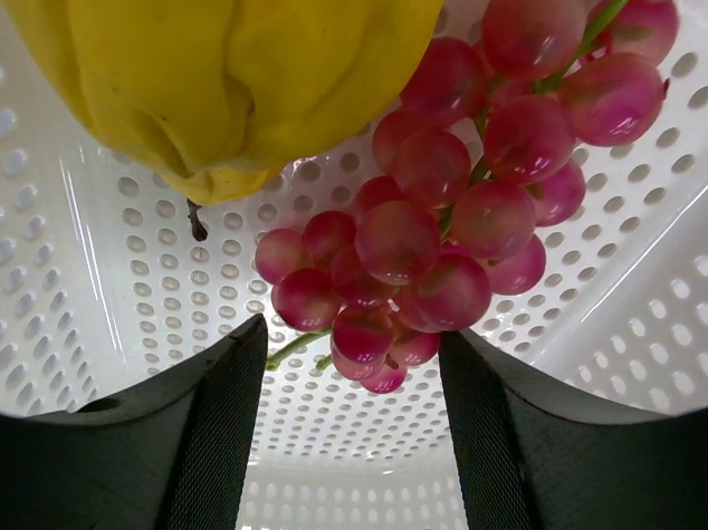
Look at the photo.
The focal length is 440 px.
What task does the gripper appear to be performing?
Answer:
The gripper appears to be picking up or placing a bunch of grapes in a basket.
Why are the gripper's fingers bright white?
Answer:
They are not white; they are black.
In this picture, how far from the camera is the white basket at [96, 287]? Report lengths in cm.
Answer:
15.3 cm
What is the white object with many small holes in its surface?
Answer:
It is a perforated plastic basket.
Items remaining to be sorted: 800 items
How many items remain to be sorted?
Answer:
800 items
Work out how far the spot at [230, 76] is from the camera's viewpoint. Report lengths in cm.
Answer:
4.7 cm
